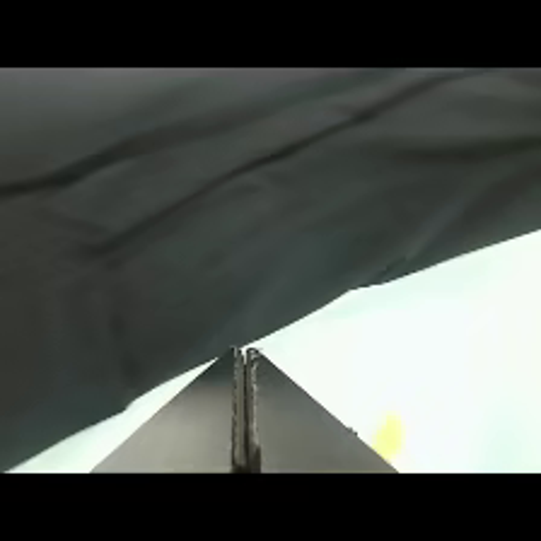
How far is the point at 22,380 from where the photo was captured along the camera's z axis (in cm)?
27.0

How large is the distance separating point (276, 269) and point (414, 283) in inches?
5.25

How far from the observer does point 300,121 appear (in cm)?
35.8

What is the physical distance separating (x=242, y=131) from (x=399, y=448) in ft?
0.840

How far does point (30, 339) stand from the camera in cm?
27.1

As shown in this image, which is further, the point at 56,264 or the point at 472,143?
the point at 472,143

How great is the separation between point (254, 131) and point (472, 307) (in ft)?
0.812

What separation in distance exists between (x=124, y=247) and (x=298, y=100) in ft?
0.480

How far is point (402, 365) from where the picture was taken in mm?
428

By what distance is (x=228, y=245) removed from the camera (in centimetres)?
33.2

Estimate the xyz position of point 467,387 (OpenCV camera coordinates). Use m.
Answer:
(0.175, 0.088, 0.473)

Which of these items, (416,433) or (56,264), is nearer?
(56,264)

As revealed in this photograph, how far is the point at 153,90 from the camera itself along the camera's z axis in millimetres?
303

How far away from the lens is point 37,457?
274 mm

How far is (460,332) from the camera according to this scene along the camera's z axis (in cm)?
46.6

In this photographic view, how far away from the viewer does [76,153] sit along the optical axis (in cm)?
28.0

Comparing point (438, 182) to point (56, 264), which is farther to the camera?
point (438, 182)

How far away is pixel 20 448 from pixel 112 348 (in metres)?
0.062

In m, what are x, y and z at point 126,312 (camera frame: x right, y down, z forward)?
(-0.065, 0.017, 0.299)

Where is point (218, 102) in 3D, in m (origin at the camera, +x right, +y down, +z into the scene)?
(-0.019, -0.100, 0.326)

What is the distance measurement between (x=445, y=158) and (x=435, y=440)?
8.50 inches
